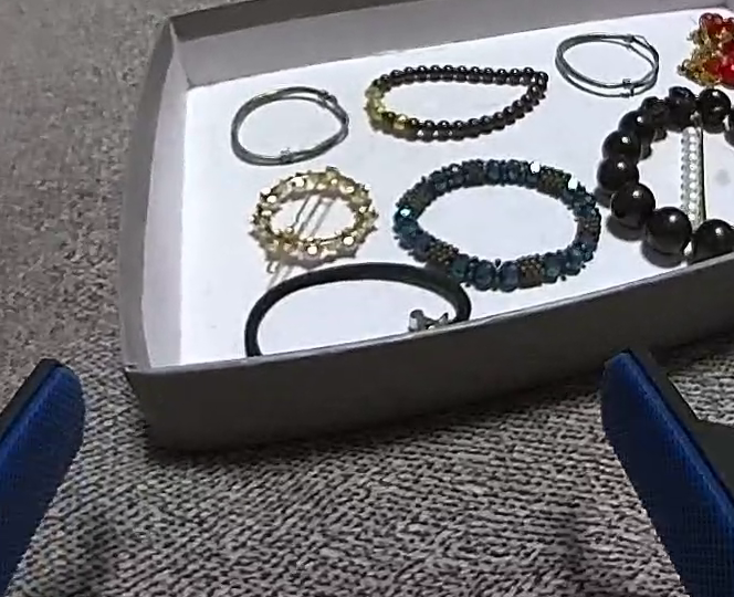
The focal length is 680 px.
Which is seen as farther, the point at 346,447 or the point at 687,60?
the point at 687,60

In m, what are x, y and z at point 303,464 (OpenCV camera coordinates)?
(-0.015, 0.040, 0.160)

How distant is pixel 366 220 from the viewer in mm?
218

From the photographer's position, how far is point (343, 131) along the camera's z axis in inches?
9.94

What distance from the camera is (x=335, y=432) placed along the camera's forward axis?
16.4cm

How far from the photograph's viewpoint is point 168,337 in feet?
0.591

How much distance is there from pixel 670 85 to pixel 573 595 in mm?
218

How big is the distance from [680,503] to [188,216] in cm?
18.3

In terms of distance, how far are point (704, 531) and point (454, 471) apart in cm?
8.0

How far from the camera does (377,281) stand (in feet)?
0.662

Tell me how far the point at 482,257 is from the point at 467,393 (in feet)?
0.191

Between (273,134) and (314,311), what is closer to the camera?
(314,311)

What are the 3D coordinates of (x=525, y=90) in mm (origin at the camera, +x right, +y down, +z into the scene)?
(66, -84, 266)

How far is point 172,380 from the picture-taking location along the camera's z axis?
0.140m

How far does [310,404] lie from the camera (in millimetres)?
152

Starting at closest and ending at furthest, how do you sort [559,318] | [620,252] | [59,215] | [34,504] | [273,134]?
[34,504] < [559,318] < [620,252] < [59,215] < [273,134]

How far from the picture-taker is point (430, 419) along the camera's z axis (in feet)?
0.547
